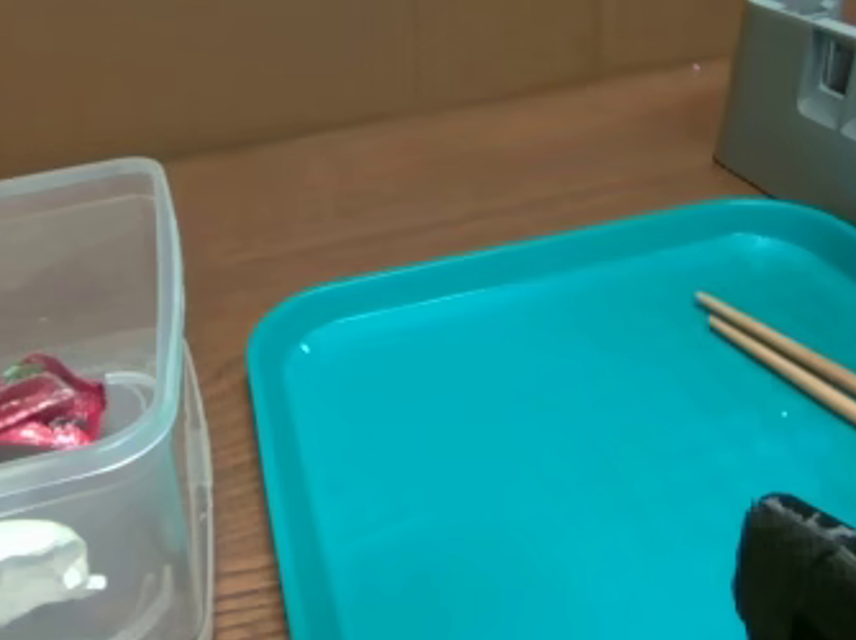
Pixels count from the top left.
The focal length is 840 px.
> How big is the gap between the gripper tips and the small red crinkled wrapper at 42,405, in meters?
It's 0.265 meters.
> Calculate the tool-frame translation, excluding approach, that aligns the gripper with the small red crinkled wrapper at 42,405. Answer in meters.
Shift 0.119 meters to the left and 0.134 meters down.
